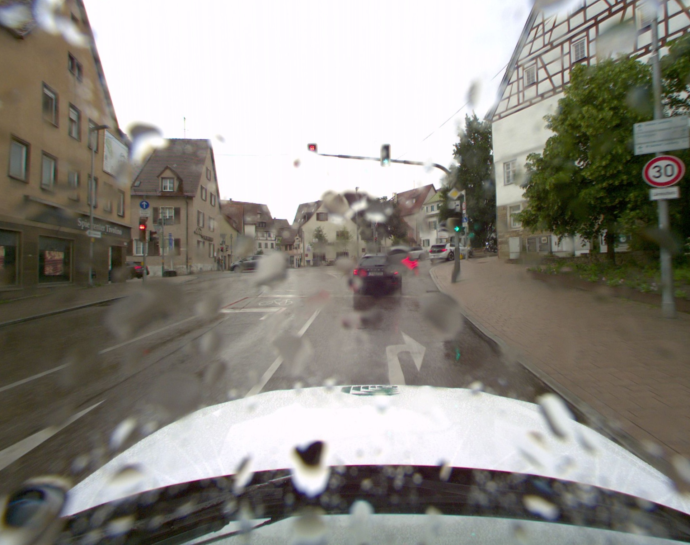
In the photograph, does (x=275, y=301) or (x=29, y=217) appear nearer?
(x=275, y=301)

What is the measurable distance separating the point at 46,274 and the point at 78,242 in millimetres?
2534

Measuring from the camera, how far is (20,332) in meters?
7.58

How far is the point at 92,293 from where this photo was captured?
48.8ft

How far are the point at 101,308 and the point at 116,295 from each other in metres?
2.91

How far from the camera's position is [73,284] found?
17.6 m

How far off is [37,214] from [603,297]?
20.3 meters

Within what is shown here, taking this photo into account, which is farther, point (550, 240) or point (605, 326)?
point (550, 240)

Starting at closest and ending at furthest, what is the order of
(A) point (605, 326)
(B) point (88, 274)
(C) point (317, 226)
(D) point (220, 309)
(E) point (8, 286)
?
(A) point (605, 326), (D) point (220, 309), (E) point (8, 286), (B) point (88, 274), (C) point (317, 226)

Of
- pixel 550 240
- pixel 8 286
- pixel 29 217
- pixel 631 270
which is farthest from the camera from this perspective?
pixel 550 240

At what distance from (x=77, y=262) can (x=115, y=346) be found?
15.2 meters

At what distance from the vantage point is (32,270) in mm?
14790

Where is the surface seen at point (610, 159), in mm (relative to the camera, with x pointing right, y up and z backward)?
(8146, 3419, -10000)

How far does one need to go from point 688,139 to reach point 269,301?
1070 cm

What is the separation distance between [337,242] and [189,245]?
23658 mm

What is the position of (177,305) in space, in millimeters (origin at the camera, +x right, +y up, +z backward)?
(-5046, -971, -10992)

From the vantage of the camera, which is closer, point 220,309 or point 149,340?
point 149,340

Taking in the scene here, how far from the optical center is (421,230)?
66721mm

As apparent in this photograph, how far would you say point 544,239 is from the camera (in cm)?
2026

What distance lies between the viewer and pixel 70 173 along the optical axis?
683 inches

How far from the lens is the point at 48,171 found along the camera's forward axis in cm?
1566

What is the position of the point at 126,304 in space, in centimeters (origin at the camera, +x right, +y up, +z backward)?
(-687, -98, -1155)

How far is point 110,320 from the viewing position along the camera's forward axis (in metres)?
8.51
